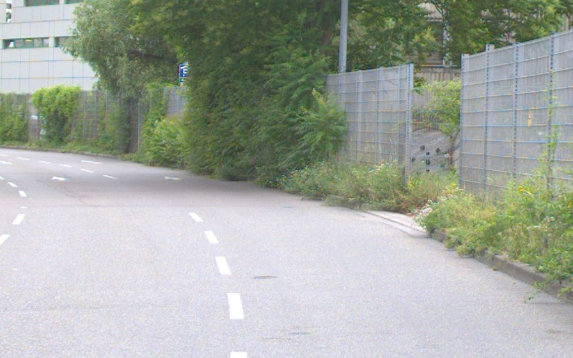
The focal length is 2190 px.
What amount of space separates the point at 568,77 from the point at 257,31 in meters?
30.3

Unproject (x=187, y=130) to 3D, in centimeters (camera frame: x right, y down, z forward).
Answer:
(-320, -156, 7078)

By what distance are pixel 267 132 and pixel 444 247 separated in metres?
26.7

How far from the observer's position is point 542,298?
20649mm

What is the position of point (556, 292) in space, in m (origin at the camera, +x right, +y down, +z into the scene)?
(2.53, 1.06, 20.44)

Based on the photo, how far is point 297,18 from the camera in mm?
58767

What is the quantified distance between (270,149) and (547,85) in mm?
27975

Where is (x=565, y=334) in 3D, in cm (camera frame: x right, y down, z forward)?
(220, 122, 1722)

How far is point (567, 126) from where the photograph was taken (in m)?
25.2

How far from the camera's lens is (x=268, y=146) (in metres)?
55.4

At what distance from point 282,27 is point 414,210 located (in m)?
17.0

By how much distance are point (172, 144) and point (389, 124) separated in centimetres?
3012

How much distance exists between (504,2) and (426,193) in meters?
18.9

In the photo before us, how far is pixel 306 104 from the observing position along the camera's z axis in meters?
49.9

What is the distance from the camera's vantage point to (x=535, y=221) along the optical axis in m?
25.8

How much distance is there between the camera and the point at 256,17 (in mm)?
58733

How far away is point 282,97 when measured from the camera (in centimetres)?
5293

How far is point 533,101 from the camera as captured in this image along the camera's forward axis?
27.8m
